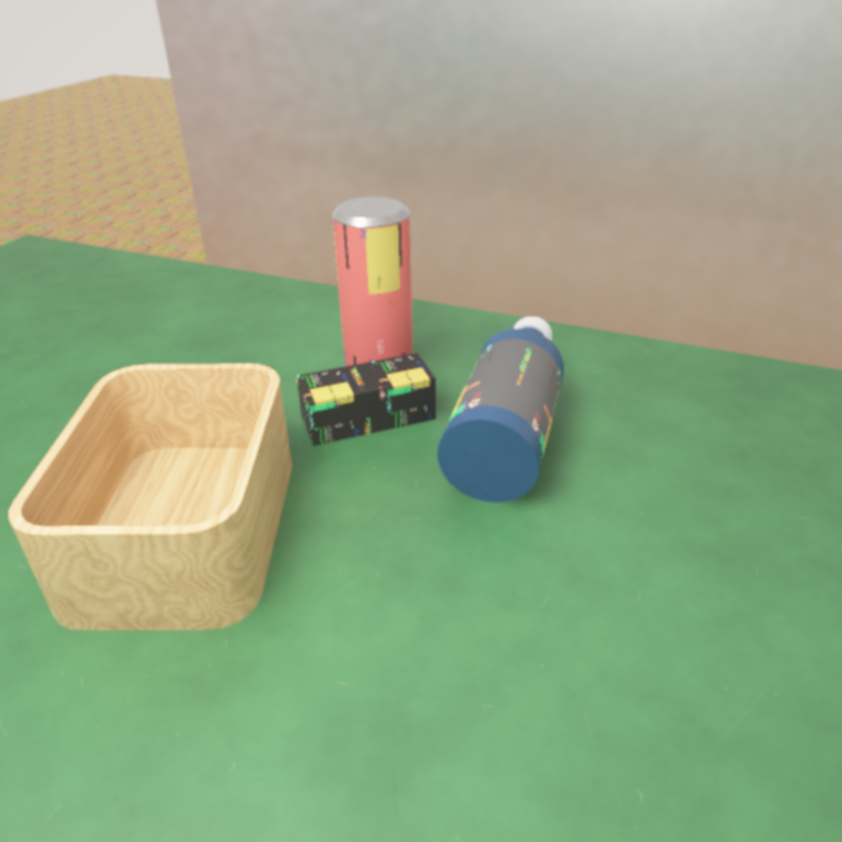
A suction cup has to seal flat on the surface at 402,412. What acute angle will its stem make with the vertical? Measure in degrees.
approximately 90°

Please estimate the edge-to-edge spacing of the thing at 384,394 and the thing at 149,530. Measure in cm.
approximately 1.9 centimeters

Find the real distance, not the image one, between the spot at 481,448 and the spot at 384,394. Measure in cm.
approximately 9.7 centimeters

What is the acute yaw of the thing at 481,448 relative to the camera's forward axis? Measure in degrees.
approximately 17°

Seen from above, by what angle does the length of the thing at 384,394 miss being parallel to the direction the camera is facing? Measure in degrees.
approximately 71°

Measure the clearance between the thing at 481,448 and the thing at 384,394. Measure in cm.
approximately 2.2 centimeters

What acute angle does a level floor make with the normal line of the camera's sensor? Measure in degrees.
approximately 35°

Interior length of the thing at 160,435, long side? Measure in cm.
approximately 14.2 centimeters

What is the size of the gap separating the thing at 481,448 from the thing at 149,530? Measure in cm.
approximately 9.5 centimeters

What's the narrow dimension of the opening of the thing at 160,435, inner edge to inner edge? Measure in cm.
approximately 10.1 centimeters

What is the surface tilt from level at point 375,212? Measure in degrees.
approximately 2°

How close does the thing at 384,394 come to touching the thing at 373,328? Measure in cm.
approximately 1.0 centimeters

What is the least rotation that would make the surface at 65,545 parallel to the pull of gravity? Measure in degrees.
approximately 0°

